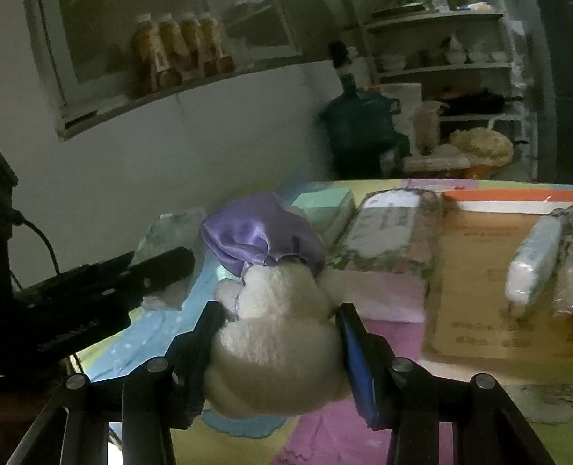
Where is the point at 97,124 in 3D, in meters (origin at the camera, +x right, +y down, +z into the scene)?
(-0.316, -0.182, 0.381)

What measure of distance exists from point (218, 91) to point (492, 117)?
5.619 feet

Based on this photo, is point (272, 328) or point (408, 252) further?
point (408, 252)

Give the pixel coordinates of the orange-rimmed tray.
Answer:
(546,197)

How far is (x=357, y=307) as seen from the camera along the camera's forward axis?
22.4 cm

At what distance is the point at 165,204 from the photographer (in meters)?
0.51

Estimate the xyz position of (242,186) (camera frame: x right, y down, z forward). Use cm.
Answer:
(-10.6, -11.2, 68.6)

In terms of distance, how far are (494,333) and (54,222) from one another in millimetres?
541

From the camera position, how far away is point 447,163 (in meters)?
0.86

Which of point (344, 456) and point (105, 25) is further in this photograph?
point (105, 25)

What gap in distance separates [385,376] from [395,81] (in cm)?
210.7

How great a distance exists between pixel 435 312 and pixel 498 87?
2.14 m

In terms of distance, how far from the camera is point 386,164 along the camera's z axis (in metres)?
0.96

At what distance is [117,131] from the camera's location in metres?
0.41

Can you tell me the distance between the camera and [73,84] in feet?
1.24

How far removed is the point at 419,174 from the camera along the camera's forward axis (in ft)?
3.06

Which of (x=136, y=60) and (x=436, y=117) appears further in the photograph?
(x=436, y=117)

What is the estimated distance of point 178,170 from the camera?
532mm
